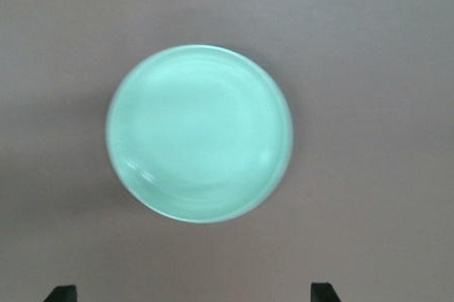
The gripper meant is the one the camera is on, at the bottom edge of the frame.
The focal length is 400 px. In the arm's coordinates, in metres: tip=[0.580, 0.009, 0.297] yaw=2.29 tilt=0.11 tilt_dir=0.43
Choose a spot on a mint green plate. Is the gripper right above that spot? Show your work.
Mint green plate: at (199, 134)
Going straight down, the gripper lands at: (216, 141)
Offset right in the image: about -0.019 m
Offset up in the image: about 0.009 m
Image right, in the arm's axes = (cos(yaw), sin(yaw)) = (cos(2.29), sin(2.29)) = (-0.659, 0.752)
Image up, in the arm's axes = (-sin(yaw), cos(yaw)) = (-0.752, -0.659)
Move = offset right * image right + offset up * image up = -0.019 * (-0.659, 0.752) + 0.009 * (-0.752, -0.659) = (0.006, -0.020) m
Goal = tip + move = (0.580, 0.009) + (0.006, -0.020) = (0.586, -0.011) m
Length of the move = sqrt(0.006^2 + (-0.020)^2) = 0.021 m
Lined up (within 0.02 m)? 0.021 >= 0.02, so no
